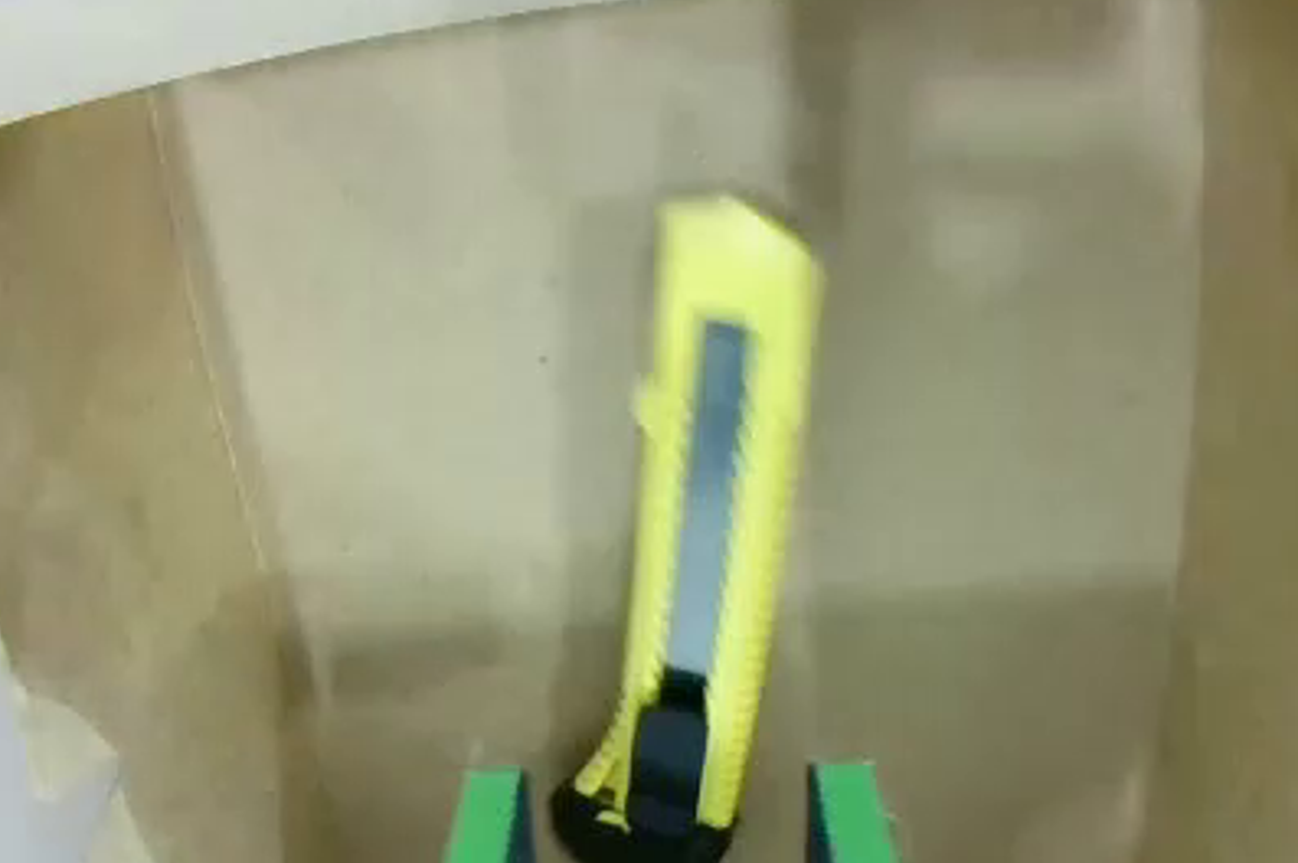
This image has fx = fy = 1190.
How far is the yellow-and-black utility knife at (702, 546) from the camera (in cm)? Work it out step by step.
True size ≈ 2.6 cm
Opposite edges: (636, 534), (784, 562)
Apparent size = sqrt((784 - 636)^2 + (562 - 534)^2) = 151 px
Distance from the camera = focal length * true size / apparent size = 1190 * 2.6 / 151 = 20.5 cm
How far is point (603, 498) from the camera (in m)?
0.217
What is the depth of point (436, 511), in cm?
22.1
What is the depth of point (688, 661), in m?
0.209
